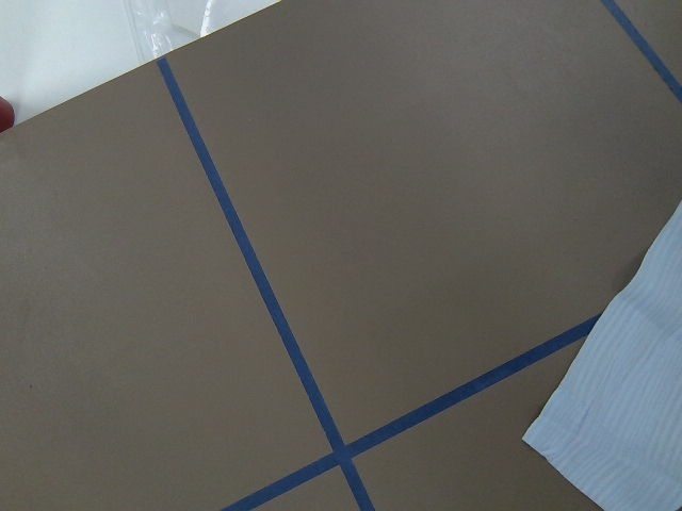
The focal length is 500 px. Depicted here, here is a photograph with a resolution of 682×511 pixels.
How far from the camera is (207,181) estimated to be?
1.459 feet

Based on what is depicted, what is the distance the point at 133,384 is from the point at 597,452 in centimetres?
36.2

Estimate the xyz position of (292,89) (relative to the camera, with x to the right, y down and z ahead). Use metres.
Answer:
(-0.046, -0.157, 0.461)

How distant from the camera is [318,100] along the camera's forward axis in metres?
0.456

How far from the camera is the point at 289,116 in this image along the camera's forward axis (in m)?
0.455

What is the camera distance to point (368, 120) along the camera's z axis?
1.469 ft

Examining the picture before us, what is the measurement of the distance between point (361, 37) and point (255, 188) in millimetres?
178

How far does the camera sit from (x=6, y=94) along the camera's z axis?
601 mm

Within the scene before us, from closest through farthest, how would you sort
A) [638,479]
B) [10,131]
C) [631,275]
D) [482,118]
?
1. [638,479]
2. [631,275]
3. [482,118]
4. [10,131]

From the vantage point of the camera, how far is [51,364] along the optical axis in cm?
41.3

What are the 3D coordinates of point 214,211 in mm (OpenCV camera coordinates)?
(-112, -42, 437)

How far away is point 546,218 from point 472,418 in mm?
175

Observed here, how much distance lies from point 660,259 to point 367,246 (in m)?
0.235

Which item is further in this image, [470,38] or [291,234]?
[470,38]

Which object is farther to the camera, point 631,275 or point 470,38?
point 470,38

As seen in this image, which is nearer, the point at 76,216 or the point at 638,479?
the point at 638,479

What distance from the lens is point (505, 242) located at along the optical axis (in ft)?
1.350

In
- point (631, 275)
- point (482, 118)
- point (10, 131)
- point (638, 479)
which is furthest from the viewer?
point (10, 131)

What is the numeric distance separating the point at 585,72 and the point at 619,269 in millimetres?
182

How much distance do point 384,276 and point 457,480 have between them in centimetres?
16.5

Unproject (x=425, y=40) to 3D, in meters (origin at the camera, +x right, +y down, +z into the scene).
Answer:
(0.079, -0.204, 0.464)

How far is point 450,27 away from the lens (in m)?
0.465

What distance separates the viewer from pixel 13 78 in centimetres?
60.6
